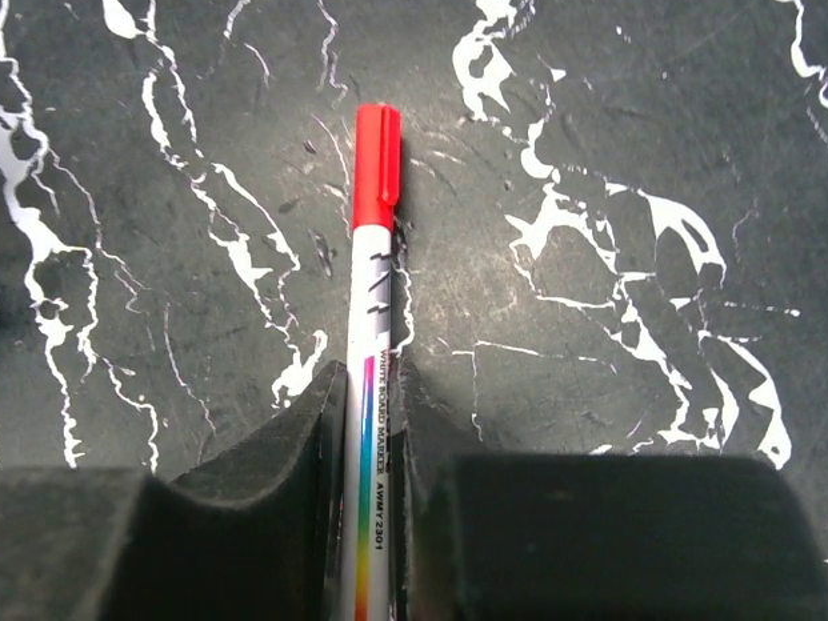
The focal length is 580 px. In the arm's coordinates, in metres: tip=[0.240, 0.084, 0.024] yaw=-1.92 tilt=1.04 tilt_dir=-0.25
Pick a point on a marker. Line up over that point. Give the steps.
Marker: pixel (363, 597)
Spot straight below the gripper: (367, 376)
Gap right in the picture ≈ 0.005 m
Gap up in the picture ≈ -0.045 m
Picture right, in the arm's axes = (cos(yaw), sin(yaw)) = (cos(-1.92), sin(-1.92)) = (-0.342, -0.940)
Picture up, in the arm's axes = (-sin(yaw), cos(yaw)) = (0.940, -0.342)
Move = gap right × picture right + gap up × picture up = 0.005 × (-0.342, -0.940) + (-0.045) × (0.940, -0.342) = (-0.044, 0.011) m
New position = tip + move = (0.240, 0.084) + (-0.044, 0.011) = (0.196, 0.095) m
Distance to move = √((-0.044)² + 0.011²) = 0.045 m
Lined up to begin with (within 0.02 m)? 0.045 ≥ 0.02, so no
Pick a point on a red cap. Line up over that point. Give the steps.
Red cap: pixel (379, 120)
Spot straight below the gripper: (367, 376)
Gap right in the picture ≈ 0.003 m
Gap up in the picture ≈ 0.069 m
Picture right, in the arm's axes = (cos(yaw), sin(yaw)) = (cos(-1.92), sin(-1.92)) = (-0.342, -0.940)
Picture up, in the arm's axes = (-sin(yaw), cos(yaw)) = (0.940, -0.342)
Move = gap right × picture right + gap up × picture up = 0.003 × (-0.342, -0.940) + 0.069 × (0.940, -0.342) = (0.064, -0.026) m
New position = tip + move = (0.240, 0.084) + (0.064, -0.026) = (0.304, 0.058) m
Distance to move = √(0.064² + (-0.026)²) = 0.069 m
Lined up to begin with (within 0.02 m)? 0.069 ≥ 0.02, so no
